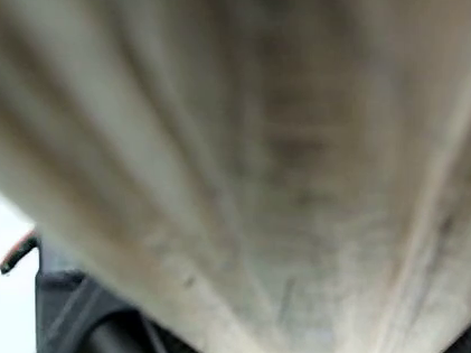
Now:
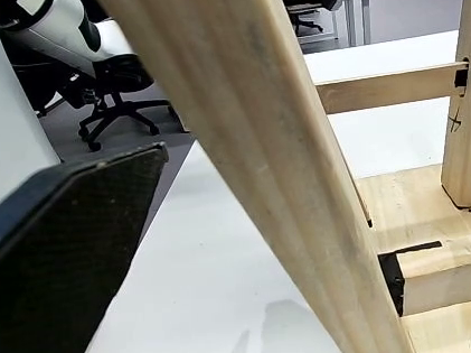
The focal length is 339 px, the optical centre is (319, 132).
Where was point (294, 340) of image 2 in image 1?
out of view
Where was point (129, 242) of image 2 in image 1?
on the gripper
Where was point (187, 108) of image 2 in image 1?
moved
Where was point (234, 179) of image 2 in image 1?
moved
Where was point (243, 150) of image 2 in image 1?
moved
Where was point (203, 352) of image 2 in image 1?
out of view
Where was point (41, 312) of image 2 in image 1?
on the gripper
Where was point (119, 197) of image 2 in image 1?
on the gripper
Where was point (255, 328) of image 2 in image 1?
out of view
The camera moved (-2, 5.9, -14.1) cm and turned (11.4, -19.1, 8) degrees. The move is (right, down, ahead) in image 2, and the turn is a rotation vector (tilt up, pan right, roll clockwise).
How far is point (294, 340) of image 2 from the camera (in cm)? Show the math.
Match in image 1: out of view, so can't triangulate
Estimated depth: about 23.6 cm
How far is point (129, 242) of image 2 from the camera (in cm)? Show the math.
Match in image 1: it moves with the camera, so can't triangulate
Estimated depth: about 8.2 cm
